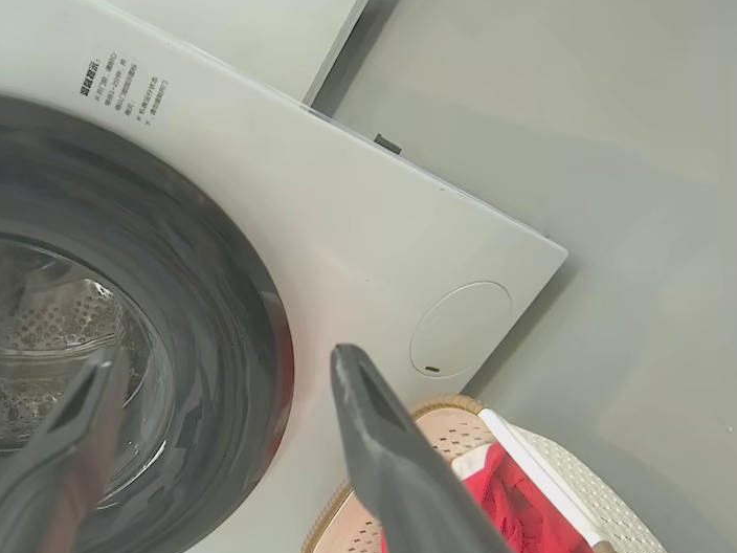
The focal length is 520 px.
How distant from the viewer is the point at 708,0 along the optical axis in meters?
0.55

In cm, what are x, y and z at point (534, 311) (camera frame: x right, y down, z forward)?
(16.9, 3.9, 58.6)

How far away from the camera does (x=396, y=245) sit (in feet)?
1.46

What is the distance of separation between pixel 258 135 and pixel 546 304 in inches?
14.08

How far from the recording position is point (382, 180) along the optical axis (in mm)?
416

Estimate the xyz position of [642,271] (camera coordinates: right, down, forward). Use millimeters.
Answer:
(235, -1, 516)

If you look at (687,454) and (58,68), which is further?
(687,454)

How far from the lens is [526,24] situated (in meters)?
0.73

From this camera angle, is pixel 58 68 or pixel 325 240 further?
pixel 325 240

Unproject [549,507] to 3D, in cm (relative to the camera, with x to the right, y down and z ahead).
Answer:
(14.1, 18.1, 42.1)

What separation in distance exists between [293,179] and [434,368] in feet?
0.82

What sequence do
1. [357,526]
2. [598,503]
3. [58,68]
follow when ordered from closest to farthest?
1. [58,68]
2. [598,503]
3. [357,526]

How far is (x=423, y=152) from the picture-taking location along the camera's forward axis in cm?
81.5

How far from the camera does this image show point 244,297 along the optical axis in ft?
1.26

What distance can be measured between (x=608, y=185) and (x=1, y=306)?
0.57 metres

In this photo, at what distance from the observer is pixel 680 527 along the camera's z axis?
0.42 m

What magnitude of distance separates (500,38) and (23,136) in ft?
2.09

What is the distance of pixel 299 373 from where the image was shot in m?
0.46

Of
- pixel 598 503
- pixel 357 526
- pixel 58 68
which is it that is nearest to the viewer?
pixel 58 68

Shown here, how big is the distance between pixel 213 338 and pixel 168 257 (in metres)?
0.08

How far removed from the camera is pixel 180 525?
0.45 metres

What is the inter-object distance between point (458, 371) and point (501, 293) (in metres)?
0.09

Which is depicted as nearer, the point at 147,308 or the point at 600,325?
the point at 147,308
